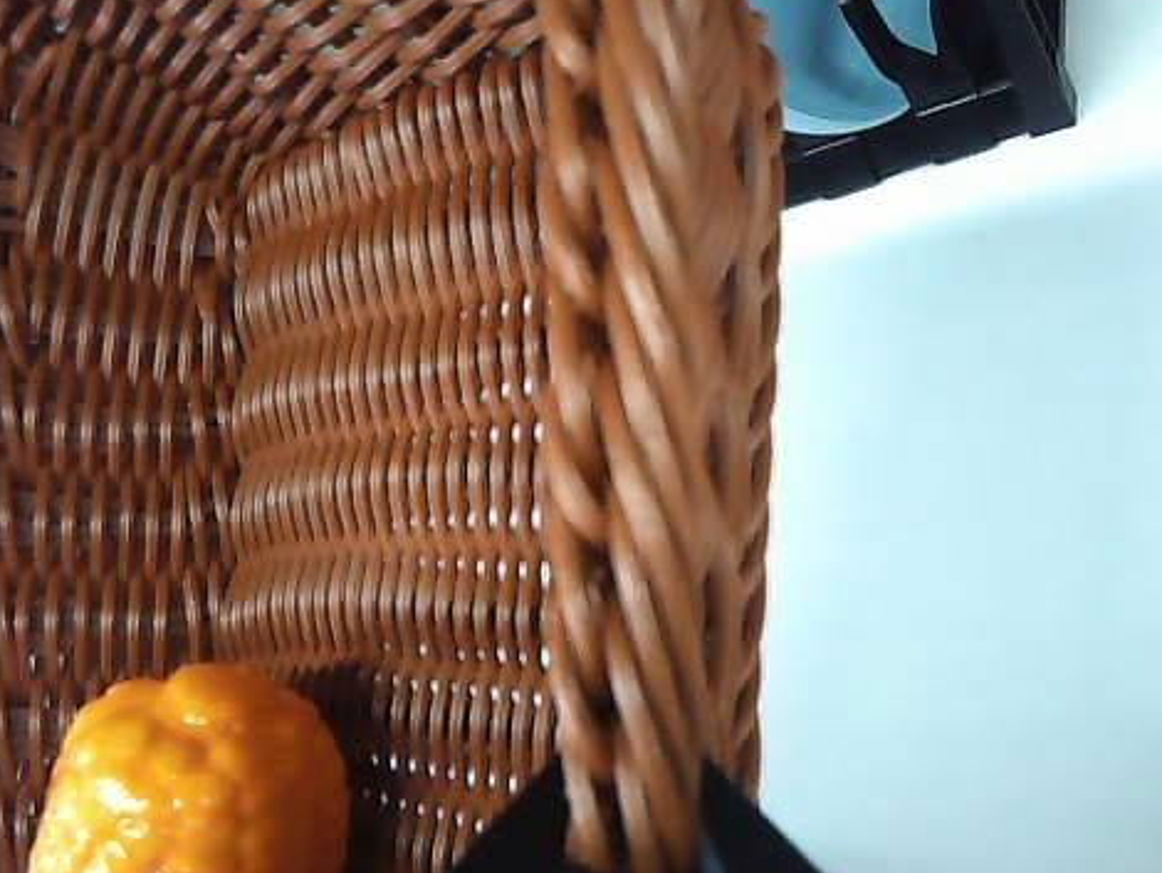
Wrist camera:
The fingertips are 222 mm off the table.
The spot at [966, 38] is 31 mm above the table.
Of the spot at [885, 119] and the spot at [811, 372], the spot at [885, 119] is higher.
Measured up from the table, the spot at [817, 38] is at 63 mm.
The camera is 322 mm above the table.
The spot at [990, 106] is 20 mm above the table.
